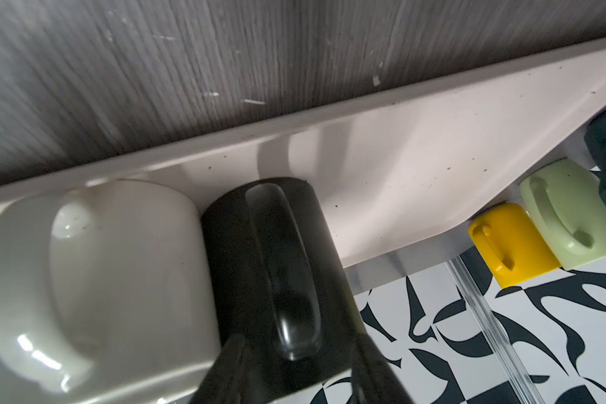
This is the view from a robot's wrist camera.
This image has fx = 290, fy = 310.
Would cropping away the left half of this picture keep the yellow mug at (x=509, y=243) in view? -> yes
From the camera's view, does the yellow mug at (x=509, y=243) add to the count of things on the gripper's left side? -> no
